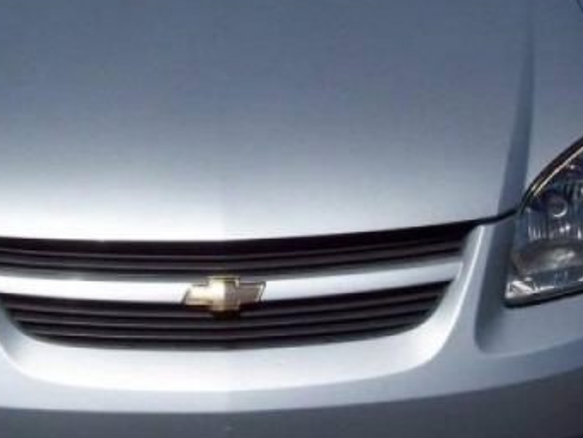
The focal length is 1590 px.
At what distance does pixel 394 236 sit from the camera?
2701mm

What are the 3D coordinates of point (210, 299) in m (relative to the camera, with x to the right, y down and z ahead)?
(-0.13, 0.13, 2.63)

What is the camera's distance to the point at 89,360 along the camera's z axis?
103 inches

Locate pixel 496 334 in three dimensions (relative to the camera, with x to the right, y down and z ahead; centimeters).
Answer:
(35, 20, 271)

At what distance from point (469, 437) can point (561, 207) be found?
481mm

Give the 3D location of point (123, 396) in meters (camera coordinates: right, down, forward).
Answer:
(-0.27, 0.29, 2.58)

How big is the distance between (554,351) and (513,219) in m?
0.24

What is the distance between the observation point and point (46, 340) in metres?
2.66

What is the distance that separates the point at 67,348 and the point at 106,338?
0.22ft

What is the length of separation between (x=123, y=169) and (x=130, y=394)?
1.34ft

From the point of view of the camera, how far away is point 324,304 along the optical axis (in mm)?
2670

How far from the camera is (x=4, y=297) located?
2.67 m

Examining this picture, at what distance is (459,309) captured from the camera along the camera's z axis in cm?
270

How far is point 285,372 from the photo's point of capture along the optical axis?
2.62 meters

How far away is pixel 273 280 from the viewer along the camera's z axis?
2.66 m

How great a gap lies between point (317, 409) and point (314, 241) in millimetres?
283

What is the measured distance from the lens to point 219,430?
8.45ft
